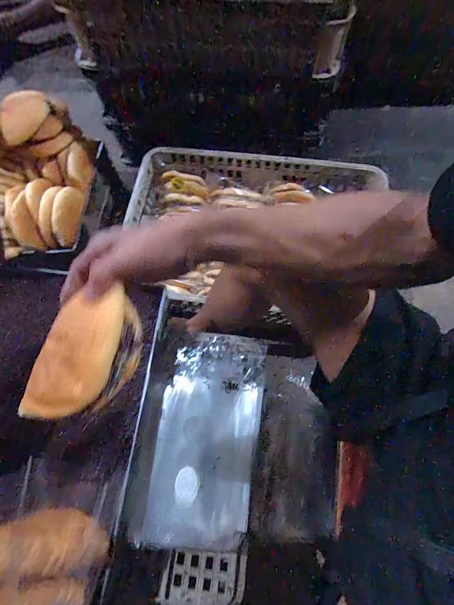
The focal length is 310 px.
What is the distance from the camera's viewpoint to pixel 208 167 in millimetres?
883

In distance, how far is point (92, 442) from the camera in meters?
0.445

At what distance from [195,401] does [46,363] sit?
24.6cm

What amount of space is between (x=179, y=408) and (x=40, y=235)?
0.545m

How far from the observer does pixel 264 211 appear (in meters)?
0.831

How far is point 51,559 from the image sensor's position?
328 millimetres

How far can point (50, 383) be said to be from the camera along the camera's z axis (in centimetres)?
26.1

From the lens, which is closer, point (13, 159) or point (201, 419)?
point (201, 419)

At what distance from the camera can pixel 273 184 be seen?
903 millimetres

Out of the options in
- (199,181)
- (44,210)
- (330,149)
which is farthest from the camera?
(199,181)

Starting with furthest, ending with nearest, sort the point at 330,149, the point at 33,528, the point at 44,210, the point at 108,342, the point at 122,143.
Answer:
the point at 122,143 > the point at 330,149 > the point at 44,210 > the point at 33,528 > the point at 108,342

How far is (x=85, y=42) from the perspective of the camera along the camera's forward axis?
2.627 feet

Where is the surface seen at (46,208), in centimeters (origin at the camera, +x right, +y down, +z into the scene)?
(-40.3, -20.4, 72.9)

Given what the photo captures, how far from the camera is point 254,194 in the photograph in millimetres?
886

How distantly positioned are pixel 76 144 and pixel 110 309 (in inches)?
26.64

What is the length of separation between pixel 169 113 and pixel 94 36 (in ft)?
0.695

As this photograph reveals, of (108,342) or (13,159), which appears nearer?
(108,342)

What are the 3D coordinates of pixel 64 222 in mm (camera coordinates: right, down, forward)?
(-374, -179, 749)

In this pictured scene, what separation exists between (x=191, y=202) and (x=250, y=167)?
0.599 ft

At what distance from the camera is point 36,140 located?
29.43 inches

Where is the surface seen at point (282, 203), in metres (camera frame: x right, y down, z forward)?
(0.150, -0.253, 0.851)

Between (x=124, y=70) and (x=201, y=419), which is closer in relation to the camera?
(x=201, y=419)

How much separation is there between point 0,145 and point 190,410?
2.594 ft
